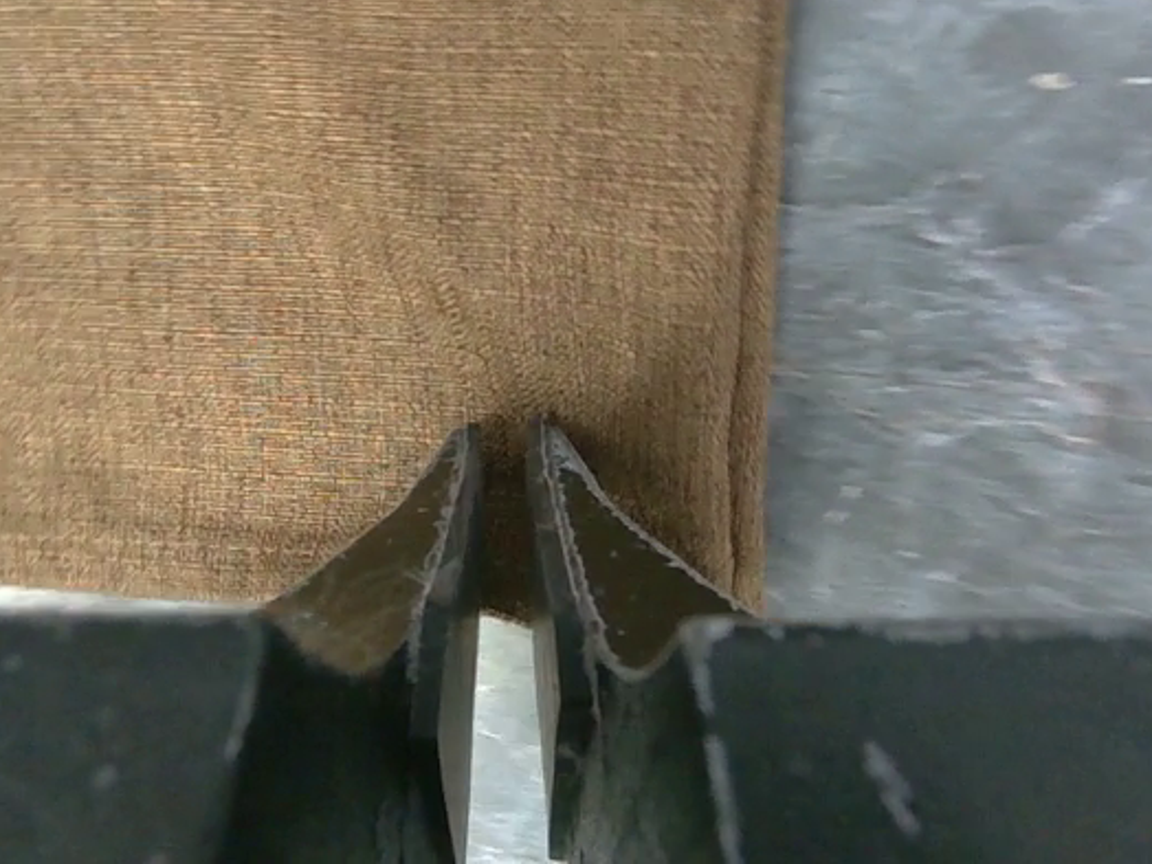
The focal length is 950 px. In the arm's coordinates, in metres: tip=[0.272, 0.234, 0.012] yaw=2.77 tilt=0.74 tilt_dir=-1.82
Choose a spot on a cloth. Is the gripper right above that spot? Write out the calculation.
Cloth: at (187, 148)
Where the gripper would land: (509, 439)
Error right in the picture ≈ -0.050 m
Error up in the picture ≈ 0.047 m
Picture right, in the arm's axes = (cos(yaw), sin(yaw)) = (cos(2.77), sin(2.77)) = (-0.932, 0.363)
Picture up, in the arm's axes = (-sin(yaw), cos(yaw)) = (-0.363, -0.932)
Move = error right × picture right + error up × picture up = -0.050 × (-0.932, 0.363) + 0.047 × (-0.363, -0.932) = (0.030, -0.062) m
Goal = tip + move = (0.272, 0.234) + (0.030, -0.062) = (0.302, 0.172) m
Distance to move = √(0.030² + (-0.062)²) = 0.069 m
Lined up (within 0.02 m)? 0.069 ≥ 0.02, so no
